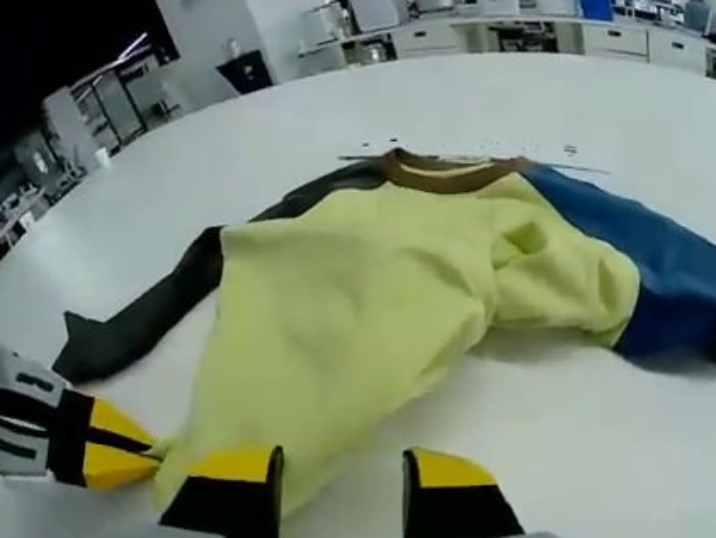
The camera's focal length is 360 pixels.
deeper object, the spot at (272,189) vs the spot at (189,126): The spot at (189,126).
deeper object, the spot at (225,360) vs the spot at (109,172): The spot at (109,172).
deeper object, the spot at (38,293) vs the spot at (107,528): The spot at (38,293).
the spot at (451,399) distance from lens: 15.9 centimeters.
